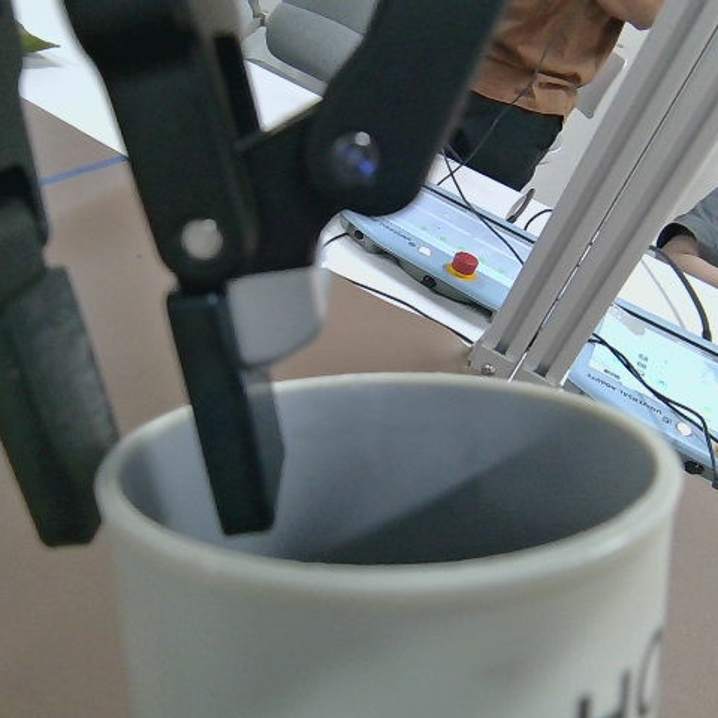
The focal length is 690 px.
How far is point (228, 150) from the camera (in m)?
0.083
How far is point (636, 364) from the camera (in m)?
0.756
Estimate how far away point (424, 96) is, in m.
0.083
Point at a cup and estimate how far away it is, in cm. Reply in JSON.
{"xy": [346, 621], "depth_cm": 7.4}
